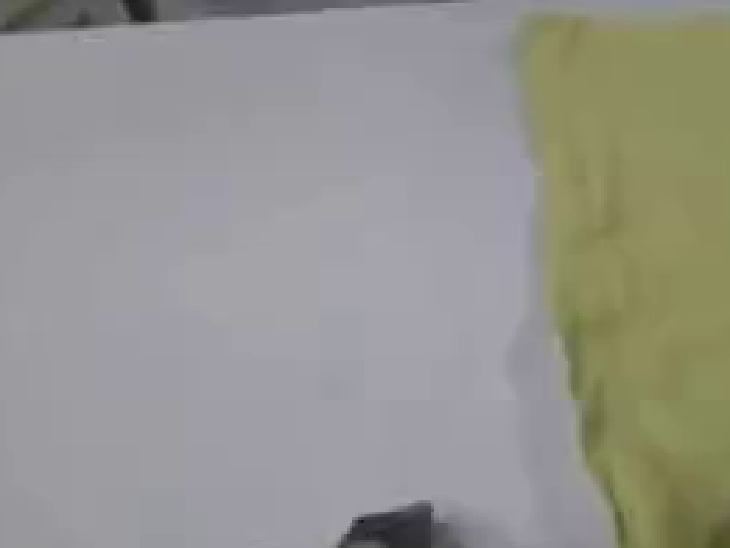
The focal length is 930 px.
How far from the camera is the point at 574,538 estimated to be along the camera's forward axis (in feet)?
0.731

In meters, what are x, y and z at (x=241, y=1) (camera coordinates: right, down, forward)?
(-0.239, -0.556, 1.982)

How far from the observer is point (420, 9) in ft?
2.039

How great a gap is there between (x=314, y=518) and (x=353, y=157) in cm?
22.2

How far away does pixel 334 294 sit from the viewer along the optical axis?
33.8 cm

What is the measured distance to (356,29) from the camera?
1.976ft

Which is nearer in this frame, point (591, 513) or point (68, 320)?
point (591, 513)

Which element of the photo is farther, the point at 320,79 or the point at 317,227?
the point at 320,79

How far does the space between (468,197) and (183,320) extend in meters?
0.125

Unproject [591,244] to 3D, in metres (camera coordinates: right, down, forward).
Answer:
(0.084, -0.011, 0.334)

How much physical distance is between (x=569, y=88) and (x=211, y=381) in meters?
0.259

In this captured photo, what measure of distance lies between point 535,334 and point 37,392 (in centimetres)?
15.9

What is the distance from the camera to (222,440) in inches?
11.04

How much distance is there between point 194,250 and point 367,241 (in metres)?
0.069

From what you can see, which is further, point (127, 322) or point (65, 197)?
point (65, 197)

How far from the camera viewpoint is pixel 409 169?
1.371 feet

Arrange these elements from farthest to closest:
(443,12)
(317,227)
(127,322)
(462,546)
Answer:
(443,12) > (317,227) > (127,322) > (462,546)

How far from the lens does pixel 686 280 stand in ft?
1.002

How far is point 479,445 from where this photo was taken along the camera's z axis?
0.846 feet

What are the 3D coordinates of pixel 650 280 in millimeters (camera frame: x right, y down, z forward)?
(99, 2, 309)

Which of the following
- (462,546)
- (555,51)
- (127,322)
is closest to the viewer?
(462,546)

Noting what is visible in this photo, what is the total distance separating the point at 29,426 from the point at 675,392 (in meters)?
0.195

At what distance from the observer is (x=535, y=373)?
11.08 inches
